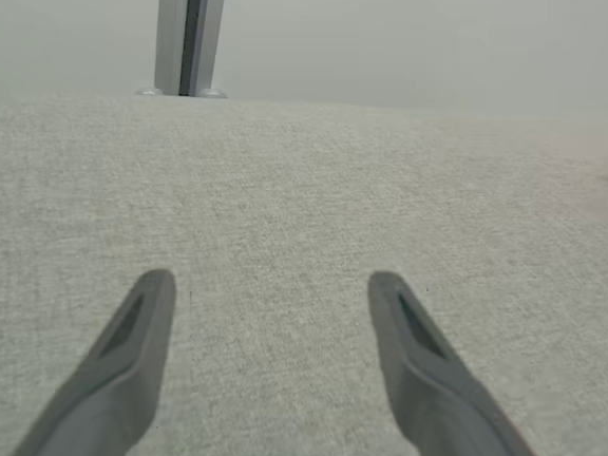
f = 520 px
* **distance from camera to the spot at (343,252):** 20.1 cm
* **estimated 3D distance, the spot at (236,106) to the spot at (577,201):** 19.9 cm
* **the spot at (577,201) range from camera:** 28.7 cm
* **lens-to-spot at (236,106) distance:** 30.5 cm
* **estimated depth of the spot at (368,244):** 20.9 cm
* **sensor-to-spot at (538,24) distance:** 75.5 cm
